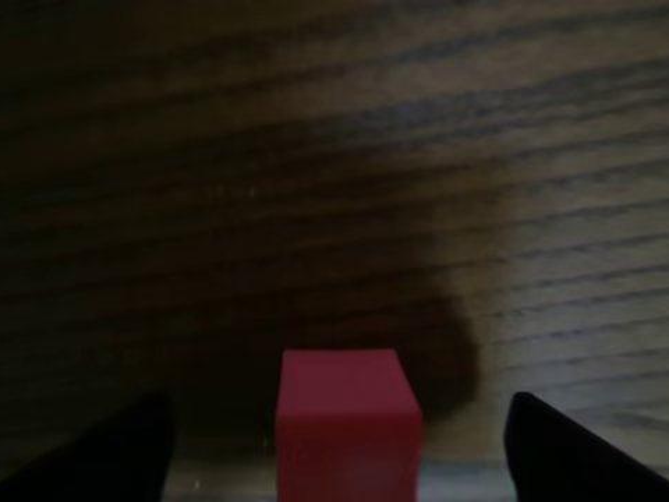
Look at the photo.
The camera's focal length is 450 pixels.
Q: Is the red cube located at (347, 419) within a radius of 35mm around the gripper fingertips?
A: Yes
